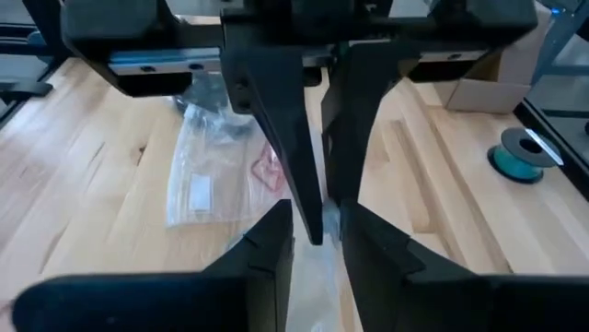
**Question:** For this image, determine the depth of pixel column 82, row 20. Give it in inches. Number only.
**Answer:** 3.9

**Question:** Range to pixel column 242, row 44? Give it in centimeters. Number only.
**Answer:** 11.2

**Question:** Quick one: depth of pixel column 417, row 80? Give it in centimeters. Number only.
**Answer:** 16.9

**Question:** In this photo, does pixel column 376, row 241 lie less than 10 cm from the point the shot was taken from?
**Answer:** yep

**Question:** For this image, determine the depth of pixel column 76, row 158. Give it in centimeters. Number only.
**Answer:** 35.1

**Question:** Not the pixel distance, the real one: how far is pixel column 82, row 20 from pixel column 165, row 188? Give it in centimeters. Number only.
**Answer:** 25.2

